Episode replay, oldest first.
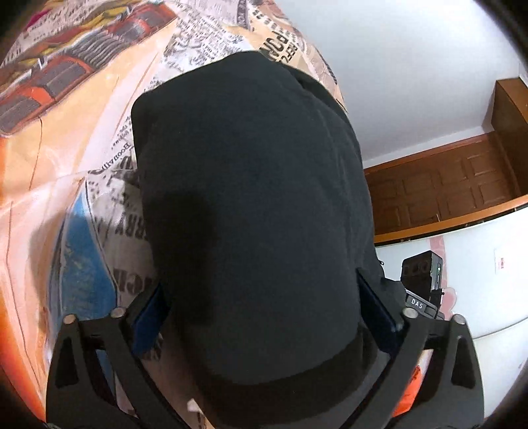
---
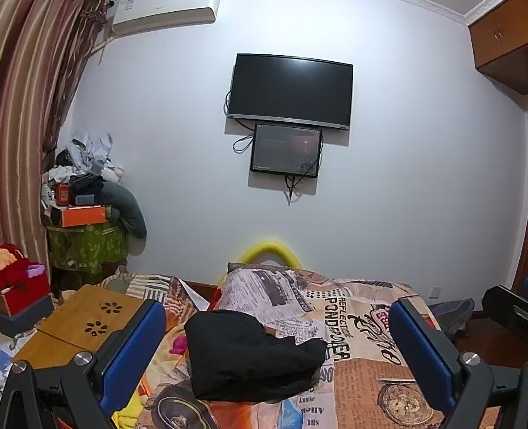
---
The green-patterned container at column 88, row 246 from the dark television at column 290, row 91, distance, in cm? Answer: Measured in 3D, the distance from the green-patterned container at column 88, row 246 to the dark television at column 290, row 91 is 147 cm.
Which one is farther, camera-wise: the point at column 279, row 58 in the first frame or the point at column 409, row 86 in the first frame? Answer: Of the point at column 279, row 58 in the first frame and the point at column 409, row 86 in the first frame, the one sitting further away is the point at column 409, row 86 in the first frame.
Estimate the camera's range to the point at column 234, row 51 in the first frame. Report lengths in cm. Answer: The distance from the camera to the point at column 234, row 51 in the first frame is 24 cm.
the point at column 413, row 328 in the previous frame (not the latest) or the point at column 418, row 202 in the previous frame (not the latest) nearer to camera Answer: Of the point at column 413, row 328 in the previous frame (not the latest) and the point at column 418, row 202 in the previous frame (not the latest), the lower depth value goes to the point at column 413, row 328 in the previous frame (not the latest).
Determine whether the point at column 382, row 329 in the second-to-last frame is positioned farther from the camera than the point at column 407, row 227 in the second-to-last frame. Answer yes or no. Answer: no
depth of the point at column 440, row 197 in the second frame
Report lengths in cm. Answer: The point at column 440, row 197 in the second frame sits 154 cm from the camera.
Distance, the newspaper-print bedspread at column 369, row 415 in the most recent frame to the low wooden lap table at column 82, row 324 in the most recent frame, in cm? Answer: Going straight from the newspaper-print bedspread at column 369, row 415 in the most recent frame to the low wooden lap table at column 82, row 324 in the most recent frame covers 79 cm.
